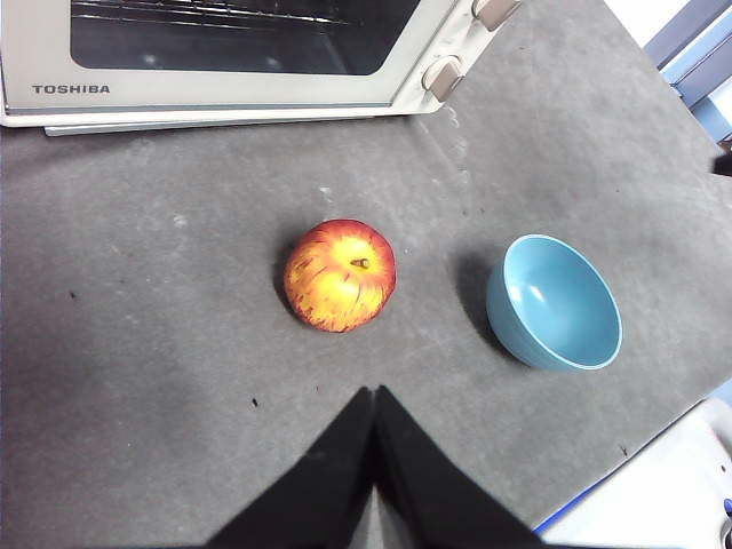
How far are the tips of the gripper jaws from the bowl @ x=555, y=302?
Options: 733mm | 209mm | 392mm | 1372mm
-> 392mm
Distance from the end of the fingers to the apple @ x=340, y=276, please.
Options: 210mm | 137mm
-> 210mm
